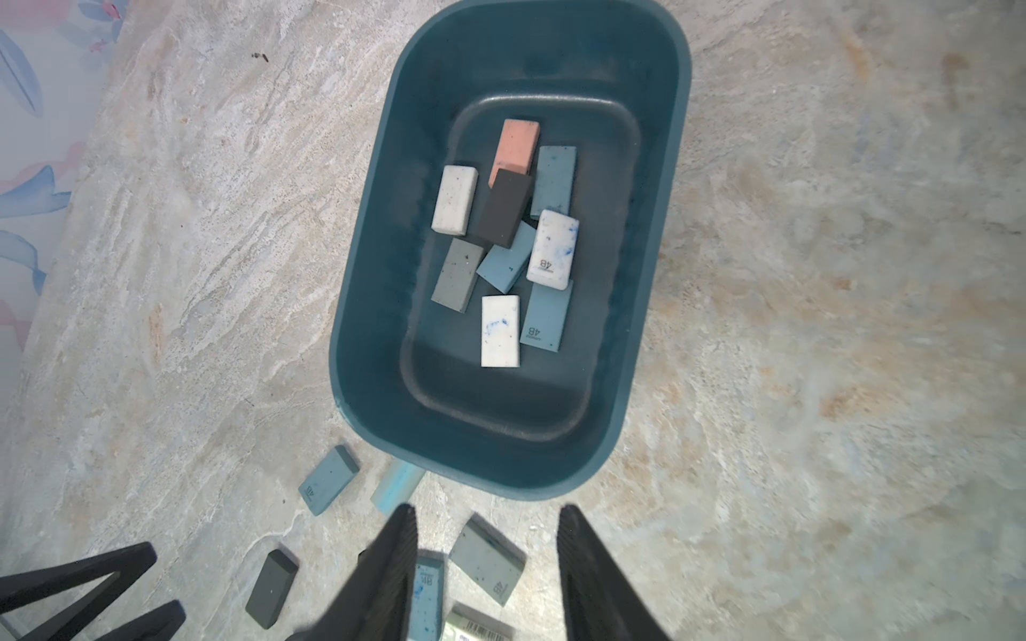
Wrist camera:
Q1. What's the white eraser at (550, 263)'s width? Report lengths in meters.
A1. 0.025 m, roughly.

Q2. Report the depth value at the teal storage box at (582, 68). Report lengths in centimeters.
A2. 22.8 cm, roughly.

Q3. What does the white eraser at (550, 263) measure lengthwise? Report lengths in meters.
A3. close to 0.046 m

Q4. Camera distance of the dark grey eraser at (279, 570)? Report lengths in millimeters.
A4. Approximately 269 mm.

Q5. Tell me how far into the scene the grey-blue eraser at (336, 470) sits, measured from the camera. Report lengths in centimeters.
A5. It's 26.3 cm away.

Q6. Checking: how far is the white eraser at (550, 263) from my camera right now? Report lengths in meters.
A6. The camera is 0.219 m from the white eraser at (550, 263).

